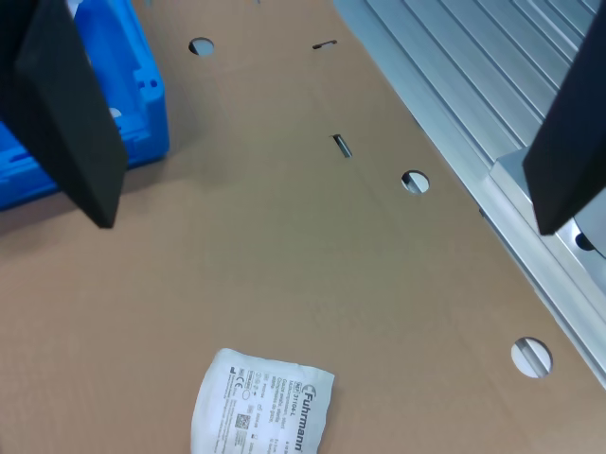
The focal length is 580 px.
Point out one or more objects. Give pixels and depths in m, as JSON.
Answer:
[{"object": "packet", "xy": [264, 404], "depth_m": 0.376}]

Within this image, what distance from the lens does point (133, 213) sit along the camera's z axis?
1.556 ft

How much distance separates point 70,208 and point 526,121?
0.423m

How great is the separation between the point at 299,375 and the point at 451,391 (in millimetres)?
115

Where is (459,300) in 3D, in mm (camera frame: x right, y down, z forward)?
(121, 59, 461)

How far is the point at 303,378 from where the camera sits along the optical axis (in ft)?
1.280

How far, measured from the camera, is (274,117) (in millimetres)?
541

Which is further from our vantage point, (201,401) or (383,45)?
(383,45)

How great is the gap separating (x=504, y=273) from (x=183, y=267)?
25.7 cm

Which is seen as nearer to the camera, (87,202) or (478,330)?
(87,202)

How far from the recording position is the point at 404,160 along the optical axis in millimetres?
528

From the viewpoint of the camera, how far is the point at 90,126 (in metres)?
0.103

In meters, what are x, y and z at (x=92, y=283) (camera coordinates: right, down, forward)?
(-0.159, 0.043, 0.439)

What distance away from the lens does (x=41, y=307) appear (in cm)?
42.6

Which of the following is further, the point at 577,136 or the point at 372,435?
the point at 372,435

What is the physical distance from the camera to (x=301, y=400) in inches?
15.08

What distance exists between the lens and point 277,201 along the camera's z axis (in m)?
0.493

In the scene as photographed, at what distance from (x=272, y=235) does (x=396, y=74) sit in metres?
0.229
